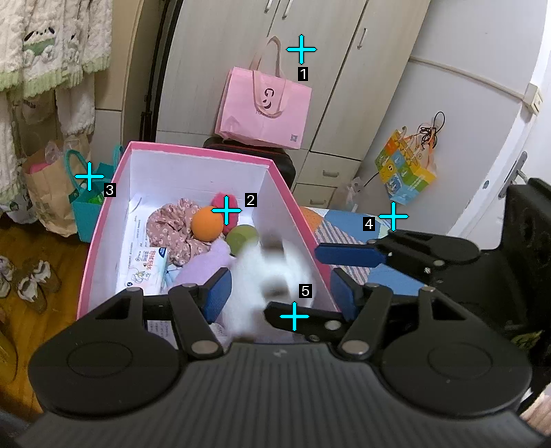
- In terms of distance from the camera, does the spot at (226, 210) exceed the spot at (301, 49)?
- No.
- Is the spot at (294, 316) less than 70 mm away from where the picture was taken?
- No.
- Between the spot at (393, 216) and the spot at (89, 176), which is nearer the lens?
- The spot at (89, 176).
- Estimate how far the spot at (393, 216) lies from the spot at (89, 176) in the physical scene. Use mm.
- 1315 mm.
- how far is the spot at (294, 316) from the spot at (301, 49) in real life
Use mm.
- 998 mm.
